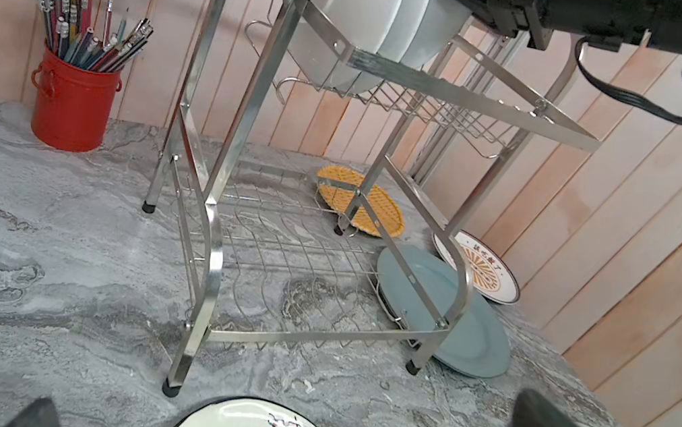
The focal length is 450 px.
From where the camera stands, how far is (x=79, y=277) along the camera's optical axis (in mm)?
440

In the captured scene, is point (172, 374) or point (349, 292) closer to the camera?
point (172, 374)

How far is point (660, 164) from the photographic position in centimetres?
80.9

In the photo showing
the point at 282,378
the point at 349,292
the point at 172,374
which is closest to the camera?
the point at 172,374

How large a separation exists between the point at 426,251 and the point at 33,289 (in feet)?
1.982

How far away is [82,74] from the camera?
49.6cm

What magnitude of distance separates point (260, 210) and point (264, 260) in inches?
3.96

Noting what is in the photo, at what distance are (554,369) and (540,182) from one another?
33.1 cm

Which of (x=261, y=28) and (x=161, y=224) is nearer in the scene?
(x=161, y=224)

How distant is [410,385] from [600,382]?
0.449 metres

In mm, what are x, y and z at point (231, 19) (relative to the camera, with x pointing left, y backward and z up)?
(178, -685, 290)

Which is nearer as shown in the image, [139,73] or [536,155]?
[139,73]

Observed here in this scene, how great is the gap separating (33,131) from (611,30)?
621mm

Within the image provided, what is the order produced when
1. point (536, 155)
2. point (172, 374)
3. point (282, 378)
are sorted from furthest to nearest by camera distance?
point (536, 155)
point (282, 378)
point (172, 374)

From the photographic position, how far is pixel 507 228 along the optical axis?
99.3cm

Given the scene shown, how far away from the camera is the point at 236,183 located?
0.699 metres

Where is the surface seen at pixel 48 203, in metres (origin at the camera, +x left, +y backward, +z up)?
(0.335, -0.480, 0.010)

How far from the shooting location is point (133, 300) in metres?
0.457

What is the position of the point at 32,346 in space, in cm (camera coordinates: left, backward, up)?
(26.6, -37.2, -10.6)

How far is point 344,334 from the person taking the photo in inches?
18.93

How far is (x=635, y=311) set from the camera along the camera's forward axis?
2.720 feet

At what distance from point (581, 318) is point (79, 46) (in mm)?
896

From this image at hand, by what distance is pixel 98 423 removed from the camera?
36.2 cm
